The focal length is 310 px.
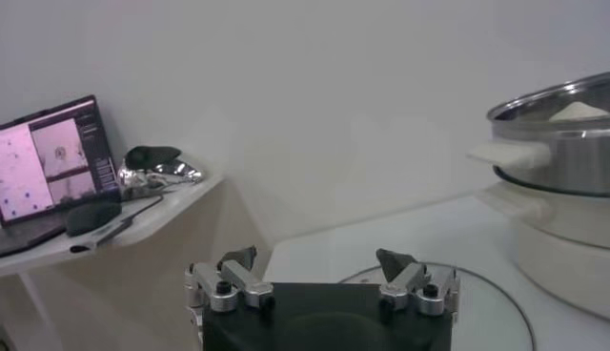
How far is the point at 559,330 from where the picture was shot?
336 millimetres

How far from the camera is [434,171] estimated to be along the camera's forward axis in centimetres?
70.0

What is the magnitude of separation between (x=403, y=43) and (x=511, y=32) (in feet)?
0.690

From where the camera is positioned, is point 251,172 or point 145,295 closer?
point 251,172

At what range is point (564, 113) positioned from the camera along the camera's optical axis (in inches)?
16.28

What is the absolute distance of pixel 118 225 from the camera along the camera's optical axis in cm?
44.0

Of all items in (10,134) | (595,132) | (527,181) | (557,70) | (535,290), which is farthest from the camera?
(10,134)

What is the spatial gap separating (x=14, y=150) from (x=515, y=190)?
3.302 ft

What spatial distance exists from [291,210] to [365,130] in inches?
10.05

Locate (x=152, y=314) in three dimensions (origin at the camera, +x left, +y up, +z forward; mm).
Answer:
(428, -380, 861)

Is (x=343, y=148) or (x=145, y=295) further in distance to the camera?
(x=145, y=295)

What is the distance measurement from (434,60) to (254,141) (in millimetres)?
422

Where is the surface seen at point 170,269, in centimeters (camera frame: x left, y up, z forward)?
(35.9, -24.3, 82.1)

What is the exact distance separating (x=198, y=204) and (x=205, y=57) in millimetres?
342

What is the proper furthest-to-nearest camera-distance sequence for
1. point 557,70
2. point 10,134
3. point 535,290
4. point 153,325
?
point 153,325
point 10,134
point 557,70
point 535,290

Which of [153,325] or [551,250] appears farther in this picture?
[153,325]

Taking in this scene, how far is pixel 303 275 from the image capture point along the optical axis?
602 mm

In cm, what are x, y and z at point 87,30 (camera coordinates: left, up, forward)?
(48.4, 32.3, 68.5)

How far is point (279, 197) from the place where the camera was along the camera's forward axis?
748mm

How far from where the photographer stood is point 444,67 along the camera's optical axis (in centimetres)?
64.4

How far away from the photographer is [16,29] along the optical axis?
699 millimetres

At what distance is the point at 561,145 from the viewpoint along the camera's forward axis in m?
0.288

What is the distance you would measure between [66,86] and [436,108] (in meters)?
0.840
